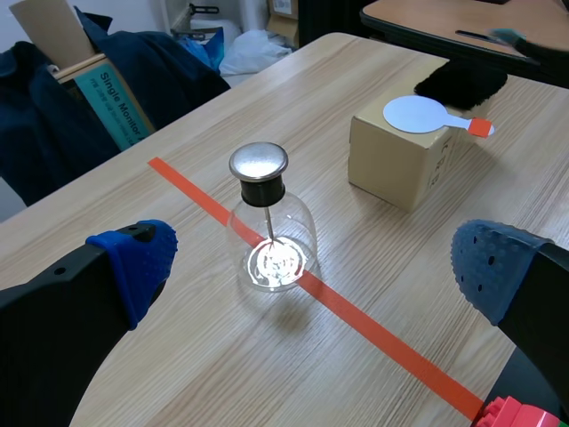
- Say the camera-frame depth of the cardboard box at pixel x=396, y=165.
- 39.7 centimetres
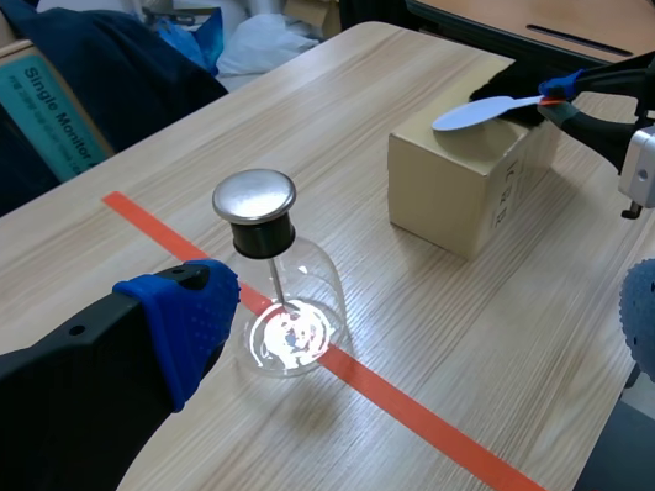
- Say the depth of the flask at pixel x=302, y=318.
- 34.1 centimetres
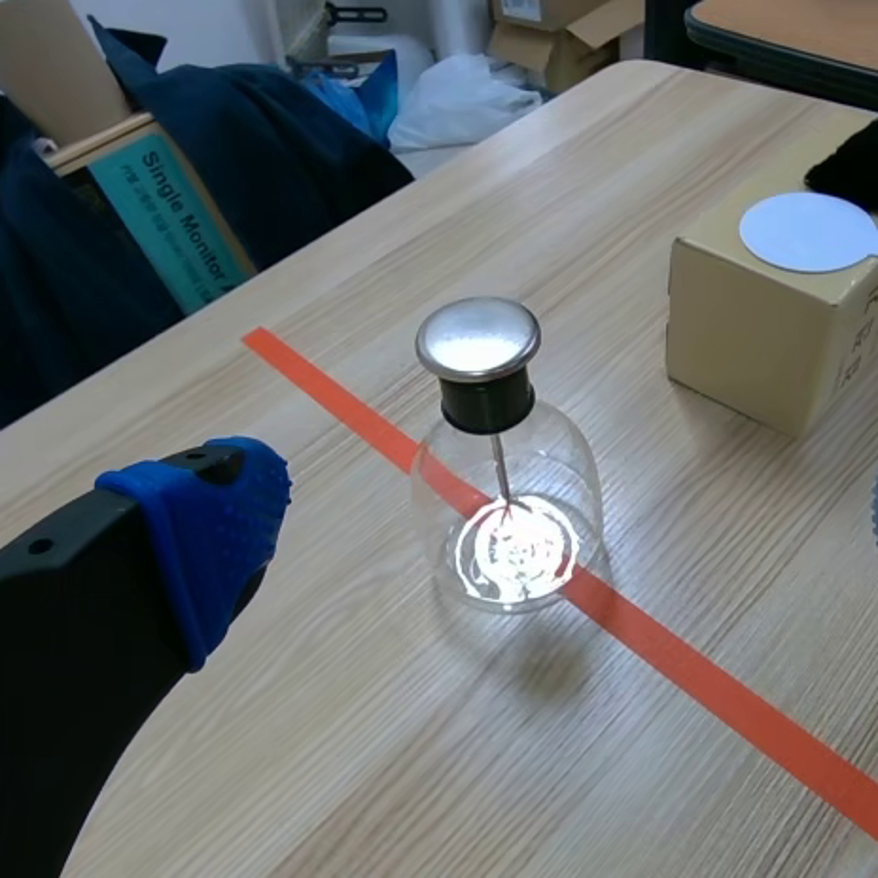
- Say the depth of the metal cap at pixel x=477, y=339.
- 28.8 centimetres
